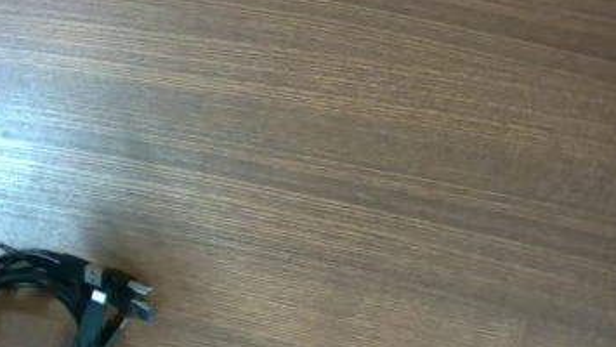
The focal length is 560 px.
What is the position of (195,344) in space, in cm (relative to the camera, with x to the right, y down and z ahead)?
(-7.0, 10.6, 34.0)

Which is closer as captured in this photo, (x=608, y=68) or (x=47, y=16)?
(x=608, y=68)

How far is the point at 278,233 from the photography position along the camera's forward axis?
35.2cm

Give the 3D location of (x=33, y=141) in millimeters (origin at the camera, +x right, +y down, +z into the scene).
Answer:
(-189, -22, 375)

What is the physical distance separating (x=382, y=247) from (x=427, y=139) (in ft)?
0.240

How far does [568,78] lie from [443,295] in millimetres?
155

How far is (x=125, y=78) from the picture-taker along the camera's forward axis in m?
0.380

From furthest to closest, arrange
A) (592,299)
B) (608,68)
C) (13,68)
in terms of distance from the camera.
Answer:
(13,68)
(608,68)
(592,299)

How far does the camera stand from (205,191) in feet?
1.182

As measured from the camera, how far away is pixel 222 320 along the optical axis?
34.3 centimetres

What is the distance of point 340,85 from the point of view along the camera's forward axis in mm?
370

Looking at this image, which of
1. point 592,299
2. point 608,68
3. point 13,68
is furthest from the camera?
point 13,68

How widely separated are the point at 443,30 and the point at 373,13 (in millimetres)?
46

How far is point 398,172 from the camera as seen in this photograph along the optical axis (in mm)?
356

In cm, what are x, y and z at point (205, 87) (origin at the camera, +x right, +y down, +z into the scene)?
(-6.9, -5.7, 37.5)

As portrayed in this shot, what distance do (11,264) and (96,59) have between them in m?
0.149

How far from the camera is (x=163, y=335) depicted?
34.3 centimetres

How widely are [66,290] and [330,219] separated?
169mm

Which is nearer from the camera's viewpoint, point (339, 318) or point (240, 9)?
point (339, 318)

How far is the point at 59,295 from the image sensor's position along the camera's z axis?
0.341 m

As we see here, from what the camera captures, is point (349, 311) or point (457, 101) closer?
point (349, 311)

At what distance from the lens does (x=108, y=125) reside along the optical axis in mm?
374

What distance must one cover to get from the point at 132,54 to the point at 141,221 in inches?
4.58
